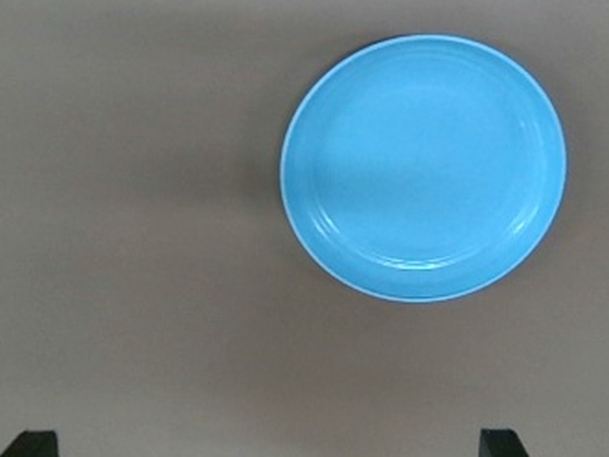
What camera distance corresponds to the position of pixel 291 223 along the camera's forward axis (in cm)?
50.8

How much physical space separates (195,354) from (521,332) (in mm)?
261

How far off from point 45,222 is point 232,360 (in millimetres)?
182

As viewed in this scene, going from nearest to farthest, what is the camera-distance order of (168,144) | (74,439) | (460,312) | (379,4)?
(379,4) < (168,144) < (460,312) < (74,439)

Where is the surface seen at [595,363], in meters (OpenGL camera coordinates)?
(0.235, -0.109, -0.580)

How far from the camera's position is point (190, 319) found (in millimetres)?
571

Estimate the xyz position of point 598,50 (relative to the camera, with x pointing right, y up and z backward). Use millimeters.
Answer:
(202, 122, -477)

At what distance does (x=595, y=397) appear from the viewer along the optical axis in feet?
1.944

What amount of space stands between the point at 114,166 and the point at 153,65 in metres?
0.082

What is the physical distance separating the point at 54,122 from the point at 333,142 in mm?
200

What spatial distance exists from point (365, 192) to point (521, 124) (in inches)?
4.72

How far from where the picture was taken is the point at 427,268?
535 millimetres

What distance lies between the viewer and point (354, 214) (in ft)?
1.718

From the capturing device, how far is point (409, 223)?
52.7 cm

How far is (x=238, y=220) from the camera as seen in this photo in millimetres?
535

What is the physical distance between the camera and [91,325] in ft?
1.886

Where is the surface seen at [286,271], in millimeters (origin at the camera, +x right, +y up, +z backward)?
(-14, -32, -552)

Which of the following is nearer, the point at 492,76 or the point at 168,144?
the point at 492,76

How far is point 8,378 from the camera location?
1.961 ft

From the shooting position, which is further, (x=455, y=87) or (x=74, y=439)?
(x=74, y=439)

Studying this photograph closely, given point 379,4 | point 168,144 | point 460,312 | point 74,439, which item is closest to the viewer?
point 379,4

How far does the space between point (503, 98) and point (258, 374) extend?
11.46 inches
